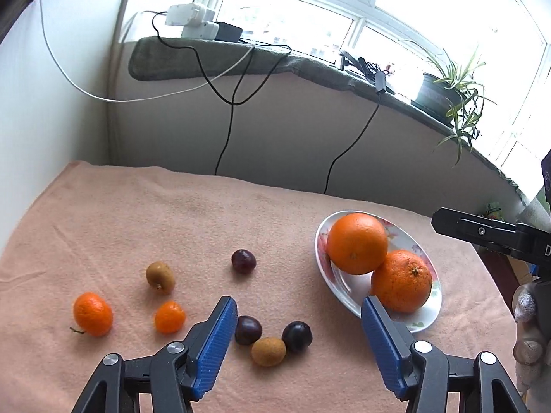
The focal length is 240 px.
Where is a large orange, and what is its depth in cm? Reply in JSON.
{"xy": [356, 247], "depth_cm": 21.9}
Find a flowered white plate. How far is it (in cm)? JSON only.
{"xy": [397, 242], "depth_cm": 32.2}
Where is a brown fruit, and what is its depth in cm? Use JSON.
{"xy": [268, 352], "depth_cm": 16.6}
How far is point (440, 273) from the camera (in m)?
0.344
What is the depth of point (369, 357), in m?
0.204
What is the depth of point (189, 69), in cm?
30.5
